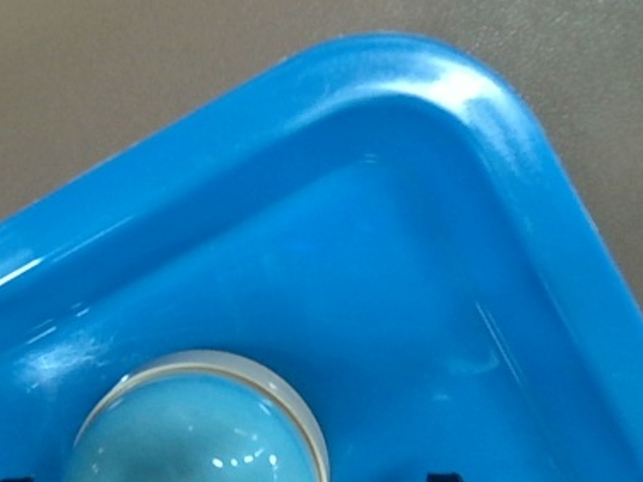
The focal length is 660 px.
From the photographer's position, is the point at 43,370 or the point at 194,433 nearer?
the point at 194,433

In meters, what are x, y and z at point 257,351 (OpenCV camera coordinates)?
(-0.017, 0.028, 0.170)

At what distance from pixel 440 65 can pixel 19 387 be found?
132mm

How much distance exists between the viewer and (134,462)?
13.7 centimetres

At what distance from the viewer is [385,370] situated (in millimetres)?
169

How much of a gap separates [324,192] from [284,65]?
0.131 feet

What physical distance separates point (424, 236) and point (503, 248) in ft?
0.079

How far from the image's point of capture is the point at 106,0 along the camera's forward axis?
16.8 centimetres

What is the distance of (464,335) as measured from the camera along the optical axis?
0.168 m

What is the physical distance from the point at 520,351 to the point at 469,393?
17 millimetres

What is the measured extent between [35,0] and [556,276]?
0.145 meters

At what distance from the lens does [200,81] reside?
169mm

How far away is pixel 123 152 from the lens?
0.136 m

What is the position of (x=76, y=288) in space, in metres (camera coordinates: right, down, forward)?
(-0.059, 0.011, 0.155)

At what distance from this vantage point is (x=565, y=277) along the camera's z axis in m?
0.139

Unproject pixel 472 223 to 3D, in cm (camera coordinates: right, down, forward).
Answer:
(3.4, -0.4, 15.4)

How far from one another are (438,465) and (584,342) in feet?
0.174

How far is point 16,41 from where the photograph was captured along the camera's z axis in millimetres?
169

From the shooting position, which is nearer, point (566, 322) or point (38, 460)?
point (566, 322)

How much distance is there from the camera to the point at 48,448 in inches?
6.72
